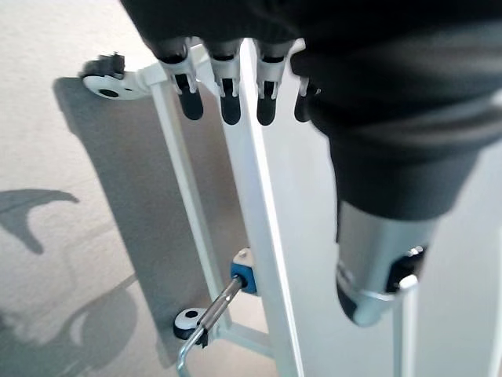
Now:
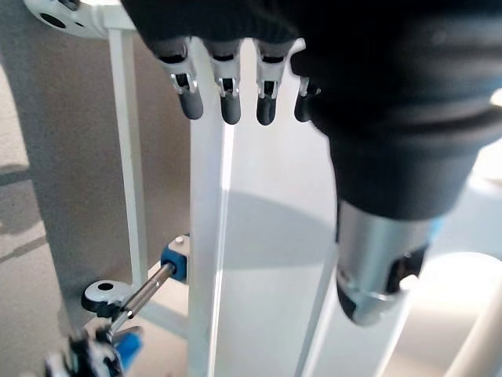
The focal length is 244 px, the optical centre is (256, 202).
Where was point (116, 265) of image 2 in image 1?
[197, 292]
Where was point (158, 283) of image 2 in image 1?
[229, 297]
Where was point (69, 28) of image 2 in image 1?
[121, 95]
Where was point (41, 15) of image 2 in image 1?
[99, 91]
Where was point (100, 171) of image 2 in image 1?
[167, 209]
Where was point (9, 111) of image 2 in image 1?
[90, 174]
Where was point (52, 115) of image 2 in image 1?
[122, 169]
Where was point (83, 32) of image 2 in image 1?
[132, 95]
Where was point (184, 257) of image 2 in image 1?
[250, 268]
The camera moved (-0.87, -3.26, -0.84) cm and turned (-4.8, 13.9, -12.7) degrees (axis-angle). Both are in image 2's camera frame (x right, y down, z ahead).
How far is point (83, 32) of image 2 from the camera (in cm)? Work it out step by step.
Match in image 1: (132, 95)
Lens distortion: small
Without the rotation = (132, 95) rotated by (4.8, -13.9, 12.7) degrees = (74, 11)
Disparity in y = 11 - 32 = -21 px
Pixels from centre = 11 - 202 = -191 px
Depth = (focal length * move down - pixels from centre * move ahead) / disparity = (244 * (-3.26) - (-191) * (-0.84)) / (-21) = (-795.44 - 160.44) / (-21) = -955.88 / (-21) = 45.5 cm
